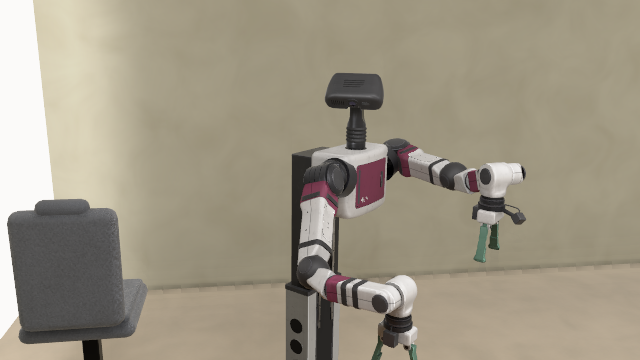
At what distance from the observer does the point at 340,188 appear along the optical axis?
1552 millimetres

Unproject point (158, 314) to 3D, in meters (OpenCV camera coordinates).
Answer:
(-1.030, 0.858, 3.477)

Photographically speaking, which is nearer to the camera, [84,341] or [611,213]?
[84,341]

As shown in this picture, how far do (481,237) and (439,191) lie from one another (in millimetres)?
2618

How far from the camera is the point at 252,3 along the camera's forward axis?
346.7 centimetres

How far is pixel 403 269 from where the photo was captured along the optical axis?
410.2 centimetres

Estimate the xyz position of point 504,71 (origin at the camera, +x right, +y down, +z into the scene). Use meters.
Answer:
(1.305, -0.767, 3.854)

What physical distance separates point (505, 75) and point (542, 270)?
1561 mm

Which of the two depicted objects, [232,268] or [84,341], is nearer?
[84,341]

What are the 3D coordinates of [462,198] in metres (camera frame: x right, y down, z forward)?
(1.056, 0.137, 4.040)

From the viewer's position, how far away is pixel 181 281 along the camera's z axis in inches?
151.06

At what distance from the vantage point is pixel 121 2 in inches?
131.51

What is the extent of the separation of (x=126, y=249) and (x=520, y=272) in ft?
9.593

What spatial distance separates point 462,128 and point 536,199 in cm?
84.5

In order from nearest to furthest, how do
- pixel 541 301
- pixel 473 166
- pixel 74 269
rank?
pixel 74 269 → pixel 541 301 → pixel 473 166

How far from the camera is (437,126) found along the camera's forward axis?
152.41 inches

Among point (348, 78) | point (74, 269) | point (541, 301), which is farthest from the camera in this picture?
point (541, 301)

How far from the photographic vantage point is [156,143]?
357.9 cm

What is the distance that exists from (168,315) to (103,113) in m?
1.353

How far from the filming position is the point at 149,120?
353.6cm

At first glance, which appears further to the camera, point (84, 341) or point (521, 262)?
point (521, 262)

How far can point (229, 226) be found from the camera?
3.797 m

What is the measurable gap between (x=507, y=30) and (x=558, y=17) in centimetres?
38.6
